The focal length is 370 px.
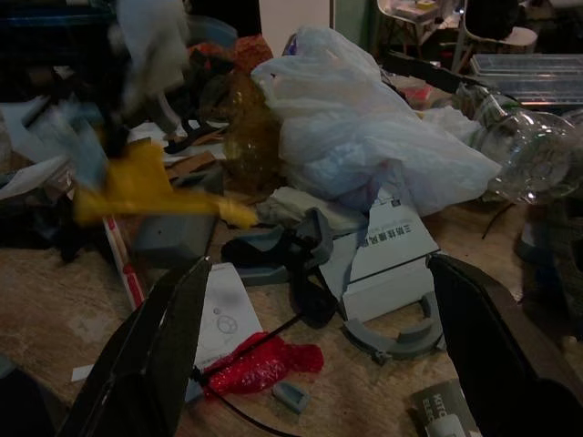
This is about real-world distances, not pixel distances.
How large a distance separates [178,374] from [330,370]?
5.91 inches

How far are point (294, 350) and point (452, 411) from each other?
3.47 inches

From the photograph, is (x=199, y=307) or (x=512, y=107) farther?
(x=512, y=107)

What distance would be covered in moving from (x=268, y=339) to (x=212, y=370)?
0.037m

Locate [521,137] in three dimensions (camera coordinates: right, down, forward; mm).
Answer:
(170, -56, 274)

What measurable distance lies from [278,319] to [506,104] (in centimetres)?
25.0

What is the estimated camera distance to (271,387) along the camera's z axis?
0.208m

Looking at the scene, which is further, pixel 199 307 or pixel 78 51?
pixel 78 51

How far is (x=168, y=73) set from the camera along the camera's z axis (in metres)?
0.210

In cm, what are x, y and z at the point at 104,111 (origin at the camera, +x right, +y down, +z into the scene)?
(-10.6, -5.8, 21.1)

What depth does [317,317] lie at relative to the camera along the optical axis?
0.773ft

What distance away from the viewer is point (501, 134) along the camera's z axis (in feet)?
0.933

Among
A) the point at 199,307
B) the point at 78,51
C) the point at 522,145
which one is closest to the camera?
the point at 199,307

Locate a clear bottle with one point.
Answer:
(536, 156)

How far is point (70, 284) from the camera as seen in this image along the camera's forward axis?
0.287 metres

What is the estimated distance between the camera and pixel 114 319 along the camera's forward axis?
25.5 cm

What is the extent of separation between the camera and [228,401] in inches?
8.06

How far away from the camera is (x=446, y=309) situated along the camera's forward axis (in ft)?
0.311

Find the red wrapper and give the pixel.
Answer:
(260, 359)
